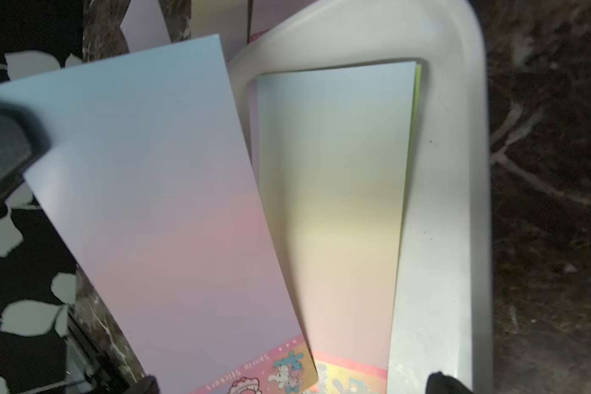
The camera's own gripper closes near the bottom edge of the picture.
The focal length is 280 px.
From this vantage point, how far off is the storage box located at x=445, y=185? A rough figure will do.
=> About 0.16m.
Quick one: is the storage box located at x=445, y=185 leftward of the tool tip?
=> Nope.
